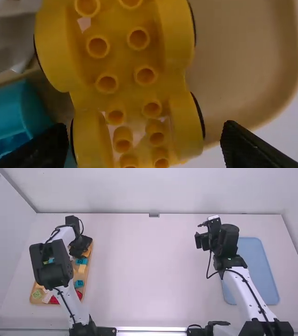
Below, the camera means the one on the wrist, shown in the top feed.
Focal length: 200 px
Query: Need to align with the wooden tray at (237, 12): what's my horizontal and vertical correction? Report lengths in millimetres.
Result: right 48 mm and up 49 mm
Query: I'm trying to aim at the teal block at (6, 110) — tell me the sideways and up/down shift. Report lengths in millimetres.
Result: left 61 mm and up 15 mm
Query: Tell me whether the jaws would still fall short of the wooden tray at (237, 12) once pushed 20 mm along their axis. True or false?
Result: true
